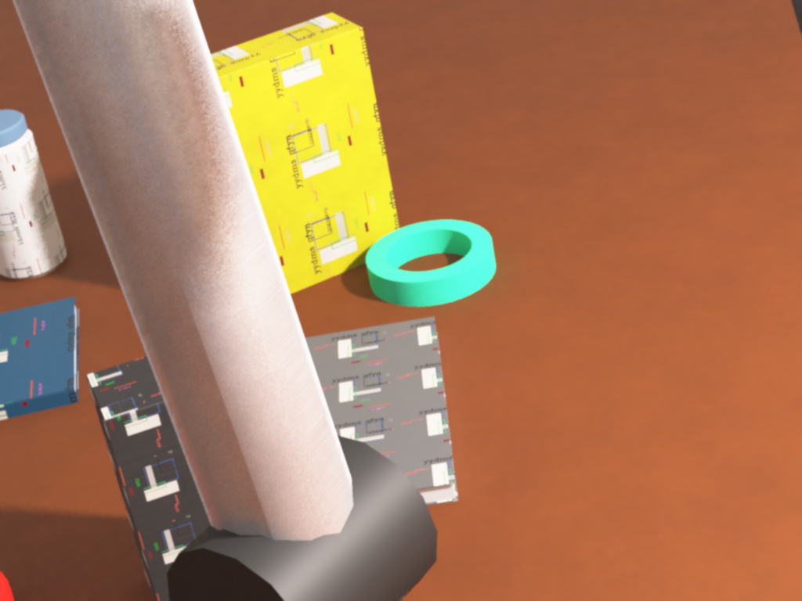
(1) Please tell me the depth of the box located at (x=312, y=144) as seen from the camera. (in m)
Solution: 1.47 meters
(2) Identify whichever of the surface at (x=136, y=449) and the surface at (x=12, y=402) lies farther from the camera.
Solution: the surface at (x=12, y=402)
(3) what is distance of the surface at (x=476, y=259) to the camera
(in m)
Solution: 1.47 meters
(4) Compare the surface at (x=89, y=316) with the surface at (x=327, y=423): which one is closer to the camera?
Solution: the surface at (x=327, y=423)
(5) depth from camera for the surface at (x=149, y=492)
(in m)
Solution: 1.09 meters
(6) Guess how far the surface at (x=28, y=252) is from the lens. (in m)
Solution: 1.61 meters
